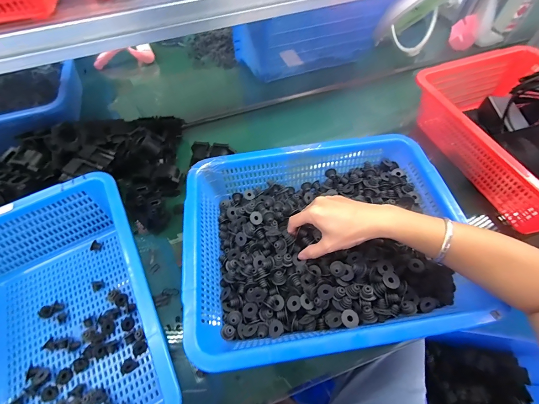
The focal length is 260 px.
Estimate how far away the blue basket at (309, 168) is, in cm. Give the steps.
Opposite edges: (186, 357), (503, 303)
Actual size ≈ 49.6 cm
Apparent size = √((503 - 186)² + (357 - 303)²) = 322 px
Distance from the camera = focal length · actual size / apparent size = 260 · 49.6 / 322 = 40.0 cm
